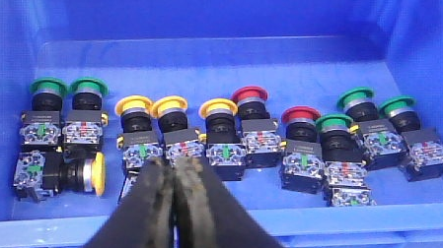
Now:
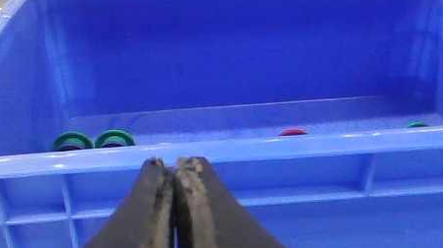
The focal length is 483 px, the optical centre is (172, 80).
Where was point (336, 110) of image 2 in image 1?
[296, 51]
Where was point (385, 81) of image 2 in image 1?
[346, 24]
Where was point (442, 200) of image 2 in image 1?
[350, 247]
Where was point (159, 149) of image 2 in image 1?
hidden
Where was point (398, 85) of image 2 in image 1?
[357, 28]
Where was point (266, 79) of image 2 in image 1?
[236, 18]
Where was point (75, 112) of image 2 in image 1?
[48, 38]
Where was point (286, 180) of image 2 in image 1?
hidden
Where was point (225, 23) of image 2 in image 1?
out of view
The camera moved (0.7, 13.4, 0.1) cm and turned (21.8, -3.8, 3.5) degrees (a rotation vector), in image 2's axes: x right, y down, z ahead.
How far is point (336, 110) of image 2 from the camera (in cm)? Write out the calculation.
In image 1: (296, 51)
Lens distortion: small
Without the rotation = (296, 51) rotated by (-21.8, 3.8, -3.5) degrees = (342, 232)
Parallax in y = 232 - 110 = 122 px
Pixels from centre = 232 - 80 = 152 px
Depth = (focal length * move down - pixels from centre * move ahead) / parallax = (483 * 13.4 - 152 * 0.1) / 122 = (6472.2 - 15.2) / 122 = 6457 / 122 = 52.9 cm
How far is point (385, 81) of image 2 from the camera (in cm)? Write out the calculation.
In image 1: (346, 24)
Lens distortion: small
Without the rotation = (346, 24) rotated by (-21.8, 3.8, -3.5) degrees = (390, 200)
Parallax in y = 200 - 81 = 119 px
Pixels from centre = 200 - 80 = 120 px
Depth = (focal length * move down - pixels from centre * move ahead) / parallax = (483 * 13.4 - 120 * 0.1) / 119 = (6472.2 - 12) / 119 = 6460.2 / 119 = 54.3 cm
